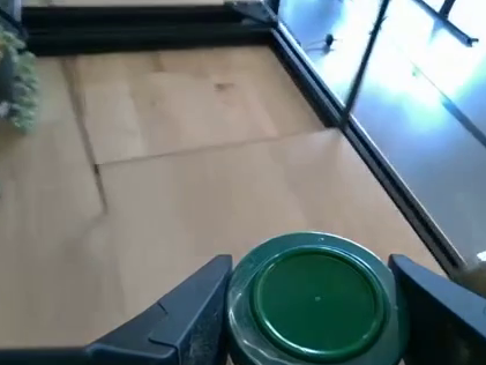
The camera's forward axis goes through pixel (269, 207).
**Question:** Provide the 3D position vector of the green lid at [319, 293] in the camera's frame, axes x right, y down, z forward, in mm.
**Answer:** (10, 20, 86)

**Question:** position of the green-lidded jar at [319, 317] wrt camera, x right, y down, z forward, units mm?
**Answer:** (10, 25, 83)

